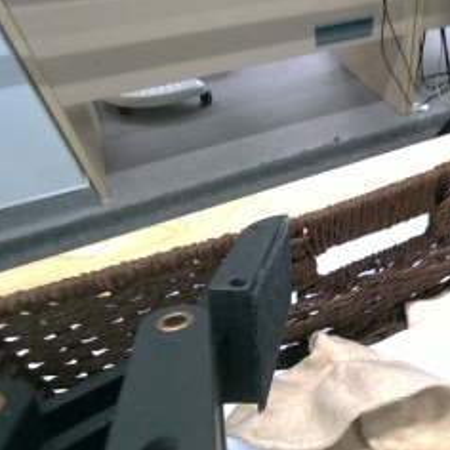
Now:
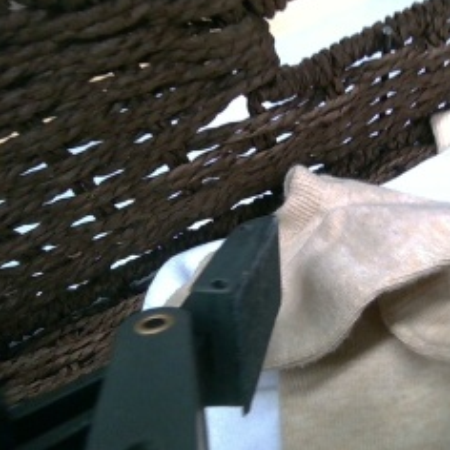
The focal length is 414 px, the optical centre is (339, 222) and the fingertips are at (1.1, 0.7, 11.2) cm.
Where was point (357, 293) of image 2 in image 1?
[349, 412]
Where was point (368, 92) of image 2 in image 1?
[366, 290]
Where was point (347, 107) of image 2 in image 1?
[353, 299]
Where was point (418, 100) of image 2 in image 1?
[396, 293]
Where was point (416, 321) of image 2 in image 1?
[382, 437]
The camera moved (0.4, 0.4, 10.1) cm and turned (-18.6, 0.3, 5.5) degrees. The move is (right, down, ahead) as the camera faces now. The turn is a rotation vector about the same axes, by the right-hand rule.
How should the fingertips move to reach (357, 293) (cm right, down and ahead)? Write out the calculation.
Match in image 1: (349, 412)
Lens distortion: small, but the parallax is too slight for a reliable depth
Estimated depth ≈ 8.5 cm
Right of the camera = (x − centre x) × depth / focal length = (357 − 339) × 8.5 / 414 = 0.4 cm
Down from the camera = (y − centre y) × depth / focal length = (293 − 222) × 8.5 / 414 = 1.5 cm
Offset = (right, down, depth) − fingertips = (0.4, 1.5, 8.5) − (1.1, 0.7, 11.2) = (-0.7, 0.8, -2.7) cm
Is that point where the fingertips would close? maybe
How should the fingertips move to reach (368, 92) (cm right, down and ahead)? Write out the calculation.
Match in image 1: (366, 290)
Lens distortion: small
With the camera's turn undone = (366, 290) rotated by (18.6, -0.3, -5.5) degrees = (364, 152)
Disparity in y = 152 − 92 = 60 px
Pixels from centre = 152 − 222 = -70 px
Depth = (focal length × move down − pixels from centre × move ahead) / disparity = (414 × 0.4 − (-70) × 10.1) / 60 = (165.6 − (-707)) / 60 = 872.6 / 60 = 14.5 cm
Right of the camera = (x − centre x) × depth / focal length = (368 − 339) × 14.5 / 414 = 1.0 cm
Down from the camera = (y − centre y) × depth / focal length = (92 − 222) × 14.5 / 414 = -4.6 cm
Offset = (right, down, depth) − fingertips = (1.0, -4.6, 14.5) − (1.1, 0.7, 11.2) = (-0.1, -5.3, 3.3) cm
Is that point where the fingertips would close? no
